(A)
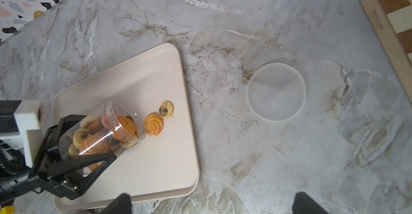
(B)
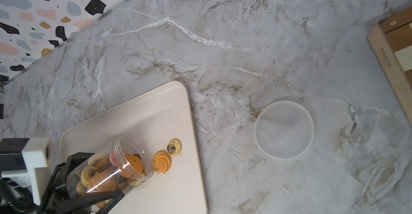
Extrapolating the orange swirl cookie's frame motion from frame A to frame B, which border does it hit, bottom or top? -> bottom
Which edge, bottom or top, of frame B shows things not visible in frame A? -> top
